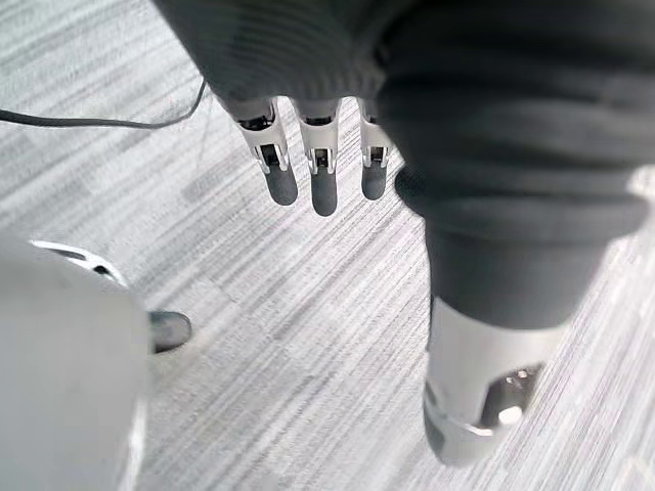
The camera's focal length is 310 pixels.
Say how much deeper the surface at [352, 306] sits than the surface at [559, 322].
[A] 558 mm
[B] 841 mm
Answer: A
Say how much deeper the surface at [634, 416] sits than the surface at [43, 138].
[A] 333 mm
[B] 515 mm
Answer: B
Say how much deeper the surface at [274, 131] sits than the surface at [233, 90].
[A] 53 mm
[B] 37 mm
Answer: A
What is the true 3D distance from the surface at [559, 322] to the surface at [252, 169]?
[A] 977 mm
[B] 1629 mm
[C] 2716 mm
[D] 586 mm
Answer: D
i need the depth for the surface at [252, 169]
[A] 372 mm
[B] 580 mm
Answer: B
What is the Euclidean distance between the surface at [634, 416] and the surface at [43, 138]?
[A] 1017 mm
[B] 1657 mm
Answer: B
